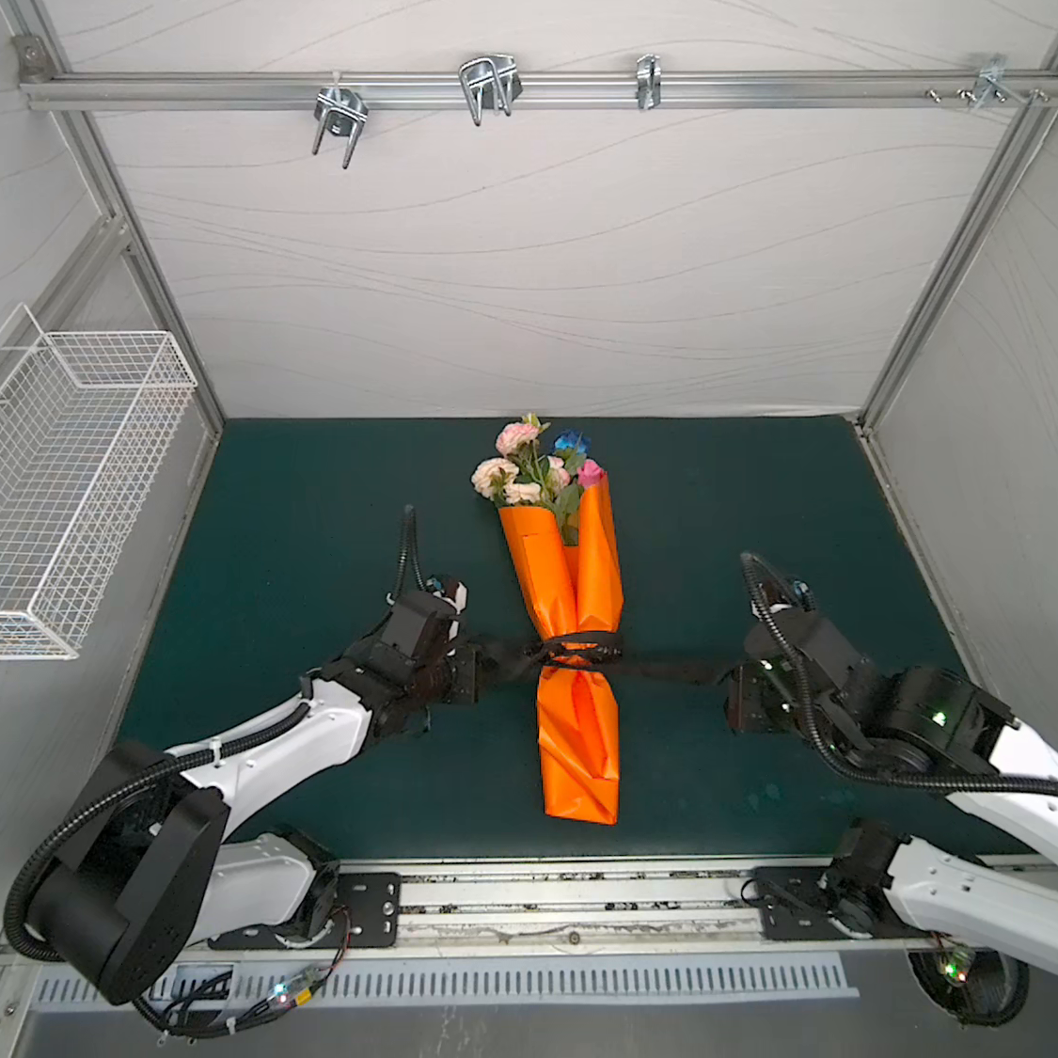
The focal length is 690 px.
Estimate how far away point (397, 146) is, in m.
0.889
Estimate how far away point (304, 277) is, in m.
1.039
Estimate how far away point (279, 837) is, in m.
0.662
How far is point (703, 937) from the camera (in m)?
0.744
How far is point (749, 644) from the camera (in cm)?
57.8
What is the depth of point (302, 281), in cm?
104.1
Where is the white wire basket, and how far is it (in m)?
(5, 529), 0.696 m
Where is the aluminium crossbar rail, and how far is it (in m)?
(41, 90), 0.787 m
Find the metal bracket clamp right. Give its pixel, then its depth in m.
(990, 81), 0.783 m
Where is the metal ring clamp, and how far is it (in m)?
(648, 92), 0.798 m
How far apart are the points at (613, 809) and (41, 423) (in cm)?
78.0
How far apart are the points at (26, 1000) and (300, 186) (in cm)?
98.2
